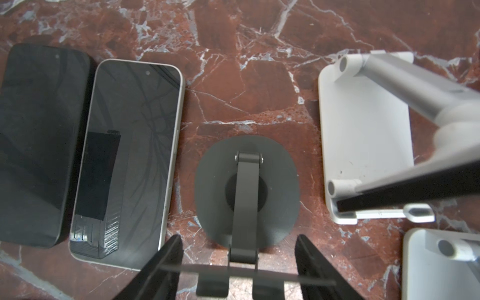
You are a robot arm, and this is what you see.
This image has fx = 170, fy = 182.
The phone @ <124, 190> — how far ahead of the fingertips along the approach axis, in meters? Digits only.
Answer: 0.04
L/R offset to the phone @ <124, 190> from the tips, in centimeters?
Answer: 9 left
